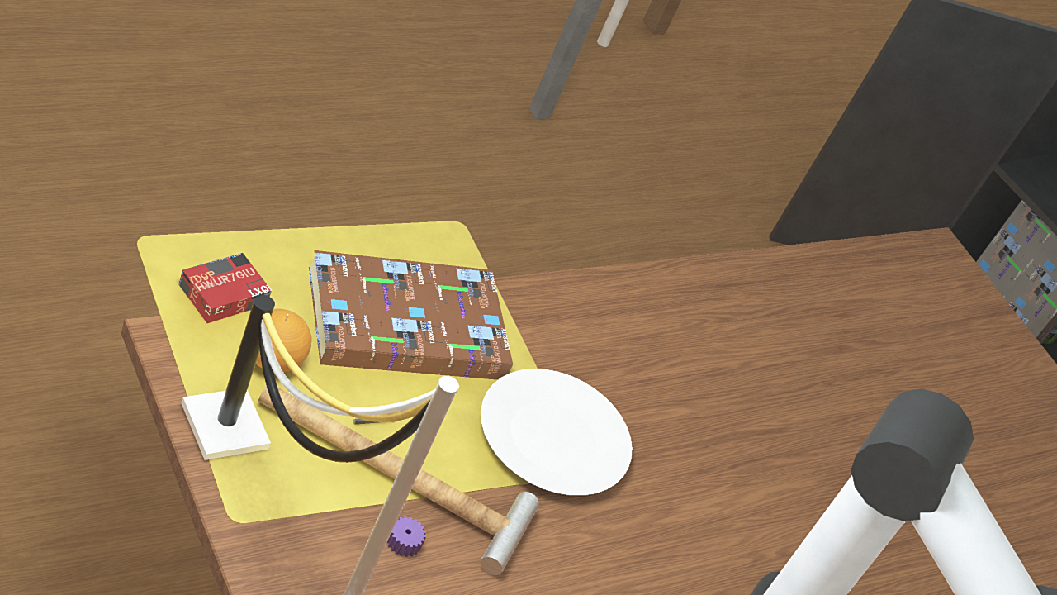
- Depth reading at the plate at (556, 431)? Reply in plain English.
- Approximately 1.94 metres.
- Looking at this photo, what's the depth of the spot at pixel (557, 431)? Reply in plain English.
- That's 1.94 metres.
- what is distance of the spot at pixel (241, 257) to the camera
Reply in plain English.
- Close to 1.93 metres.
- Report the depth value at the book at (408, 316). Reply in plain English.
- That's 1.95 metres.
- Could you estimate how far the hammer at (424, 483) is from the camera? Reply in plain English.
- Maybe 1.79 metres.
